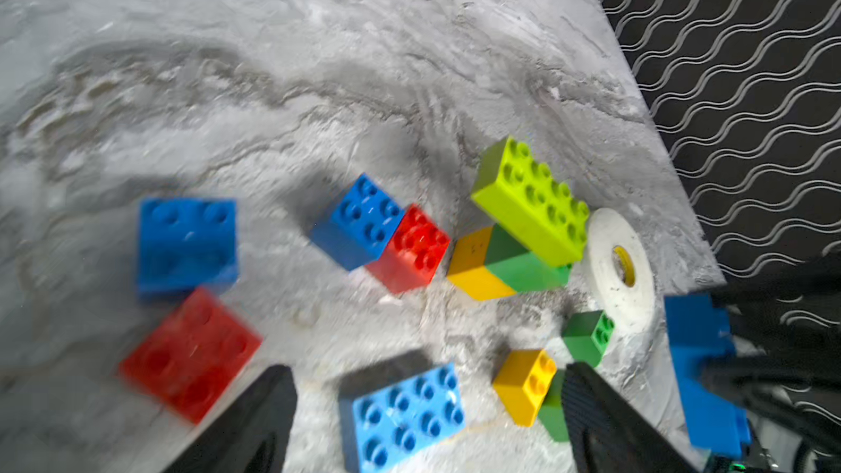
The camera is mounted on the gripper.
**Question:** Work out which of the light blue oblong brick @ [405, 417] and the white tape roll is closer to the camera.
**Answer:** the light blue oblong brick

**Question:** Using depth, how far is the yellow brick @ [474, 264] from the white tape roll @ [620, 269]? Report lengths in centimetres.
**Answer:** 24.1 cm

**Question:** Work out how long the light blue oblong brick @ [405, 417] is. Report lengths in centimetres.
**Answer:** 6.1 cm

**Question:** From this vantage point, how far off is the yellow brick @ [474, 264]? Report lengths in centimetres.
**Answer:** 23.1 cm

